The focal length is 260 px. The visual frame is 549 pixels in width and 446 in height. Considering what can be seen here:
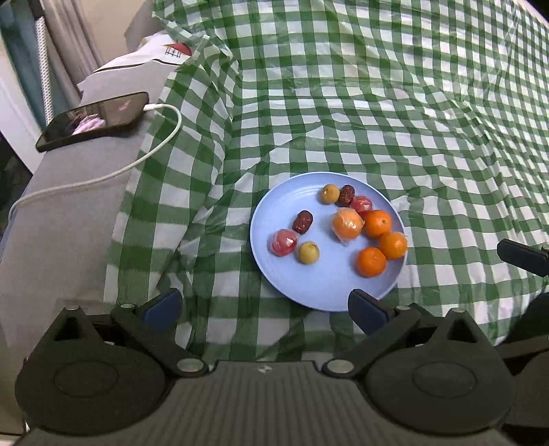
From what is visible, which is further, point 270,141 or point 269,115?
point 269,115

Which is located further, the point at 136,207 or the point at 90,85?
the point at 90,85

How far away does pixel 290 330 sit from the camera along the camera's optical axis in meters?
0.255

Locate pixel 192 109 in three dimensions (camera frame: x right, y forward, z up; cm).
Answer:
(-11.4, 35.3, 18.3)

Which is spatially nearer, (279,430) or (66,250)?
(279,430)

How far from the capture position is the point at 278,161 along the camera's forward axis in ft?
1.313

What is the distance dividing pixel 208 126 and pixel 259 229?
0.641 ft

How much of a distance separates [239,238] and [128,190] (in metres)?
0.152

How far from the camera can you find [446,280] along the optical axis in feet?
0.899

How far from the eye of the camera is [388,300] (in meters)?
0.276

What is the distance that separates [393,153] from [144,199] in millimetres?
405

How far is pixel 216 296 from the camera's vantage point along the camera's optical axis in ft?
0.939

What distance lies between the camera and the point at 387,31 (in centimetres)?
43.6

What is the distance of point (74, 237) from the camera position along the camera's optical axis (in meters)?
0.174

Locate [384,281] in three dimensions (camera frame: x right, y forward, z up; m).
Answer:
(0.139, 0.274, -0.062)

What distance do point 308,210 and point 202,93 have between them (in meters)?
0.260

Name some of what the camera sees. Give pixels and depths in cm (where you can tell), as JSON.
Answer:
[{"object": "light blue plate", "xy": [326, 291], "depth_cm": 28.4}, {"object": "green checked cloth", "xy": [377, 103], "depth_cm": 48.1}, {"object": "white cable", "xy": [156, 150]}, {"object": "grey cushion", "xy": [51, 240], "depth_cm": 16.6}, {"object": "phone", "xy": [92, 120], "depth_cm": 23.5}]

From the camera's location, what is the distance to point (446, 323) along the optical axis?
0.071m
